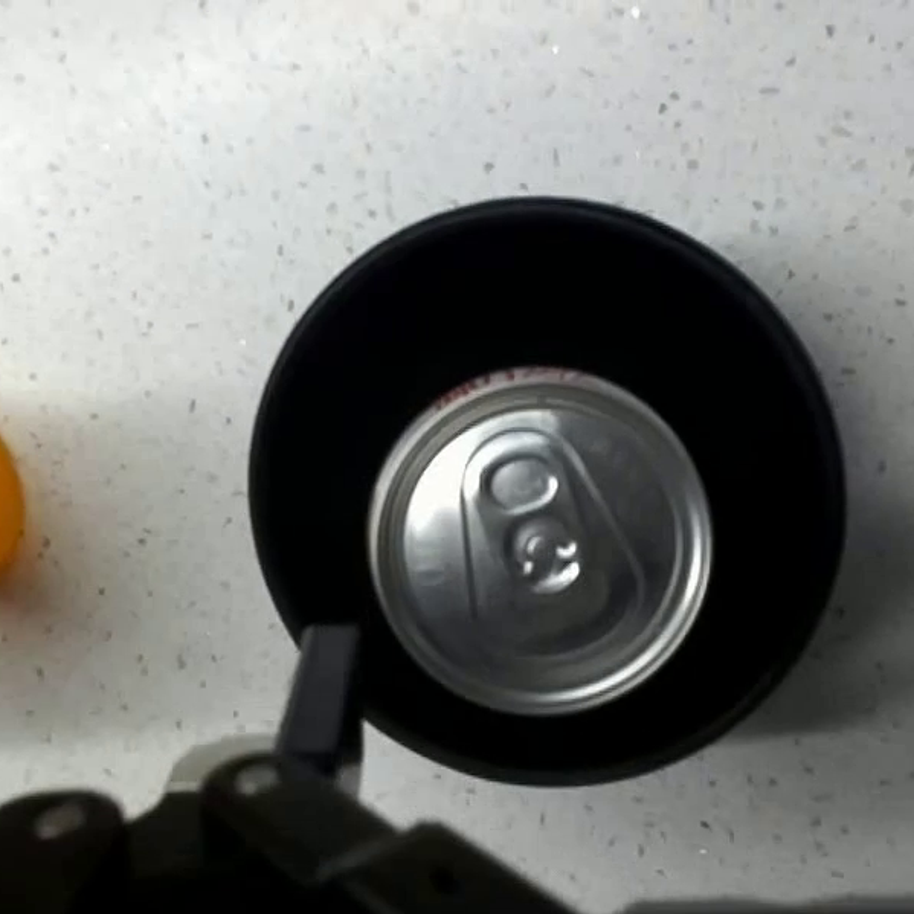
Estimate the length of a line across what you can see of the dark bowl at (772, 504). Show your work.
Actual span ≈ 12.0 cm
Edges: (342, 273), (759, 706)
Span in pixels = √((759 − 342)² + (706 − 273)²) = 601 px
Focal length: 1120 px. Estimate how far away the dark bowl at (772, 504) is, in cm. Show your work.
Depth = focal length × actual span / span in pixels = 1120 × 12.0 / 601 = 22.4 cm
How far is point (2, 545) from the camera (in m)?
0.318
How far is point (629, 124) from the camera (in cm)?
26.1
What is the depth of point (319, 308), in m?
0.214
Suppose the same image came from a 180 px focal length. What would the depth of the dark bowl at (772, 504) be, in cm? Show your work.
Depth = focal length × actual span / span in pixels = 180 × 12.0 / 601 = 3.6 cm
